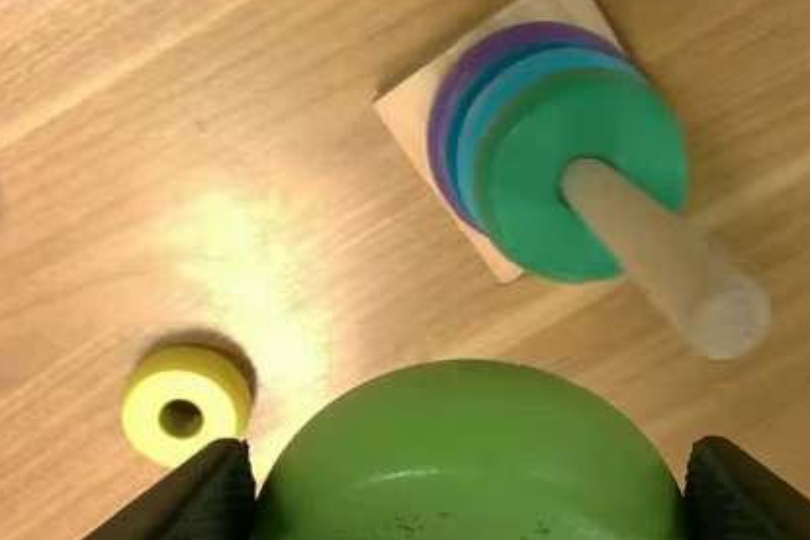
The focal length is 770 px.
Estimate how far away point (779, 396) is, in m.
0.341
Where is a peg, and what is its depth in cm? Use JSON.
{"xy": [672, 263], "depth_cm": 13.6}
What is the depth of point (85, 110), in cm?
27.6
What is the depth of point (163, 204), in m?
0.289
